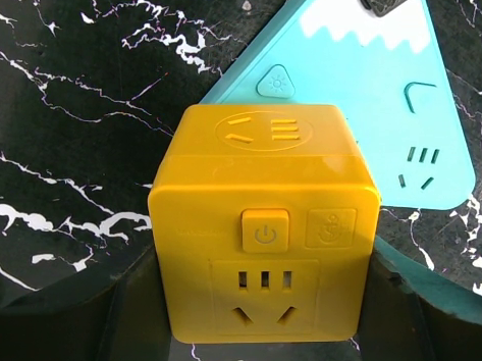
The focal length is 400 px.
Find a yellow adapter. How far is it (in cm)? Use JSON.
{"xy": [265, 198], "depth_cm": 9.7}
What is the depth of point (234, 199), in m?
0.097
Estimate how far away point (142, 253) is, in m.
0.105
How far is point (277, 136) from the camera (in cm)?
12.0
